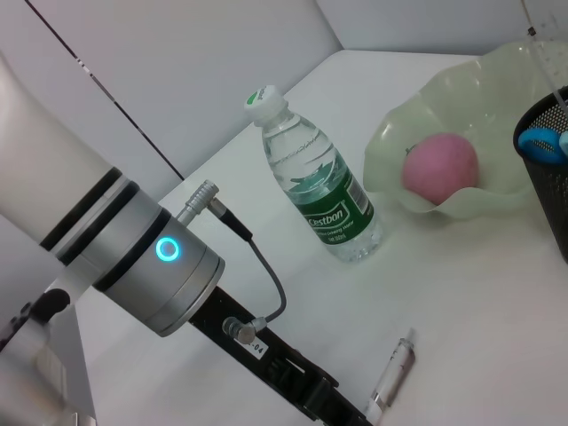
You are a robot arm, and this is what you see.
Distance between pixel (375, 396) and pixel (312, 67) please
A) 35.2 cm
B) 138.3 cm
C) 69.8 cm
D) 17.7 cm
C
Distance between pixel (547, 343) and pixel (406, 188) please
A) 18.0 cm
B) 9.4 cm
A
Distance between pixel (136, 272) and pixel (359, 32) please
A) 68.6 cm
B) 159.1 cm
C) 104.4 cm
A
Figure out whether pixel (359, 32) or pixel (547, 343) is nearer the camera.
A) pixel (547, 343)
B) pixel (359, 32)
A
How far into the scene is pixel (406, 188), counting from the camera?
A) 47.6 cm
B) 23.6 cm
C) 33.5 cm
D) 67.7 cm
A
What's the camera depth reading for pixel (375, 396)?
A) 21.1 cm
B) 38.3 cm
B
How far off is pixel (312, 67) from whoever took this picture?
A) 96.1 cm
B) 64.0 cm
A
How far away from the viewer does pixel (138, 262) sit?
A) 6.2 cm
B) 13.4 cm
C) 29.0 cm
C
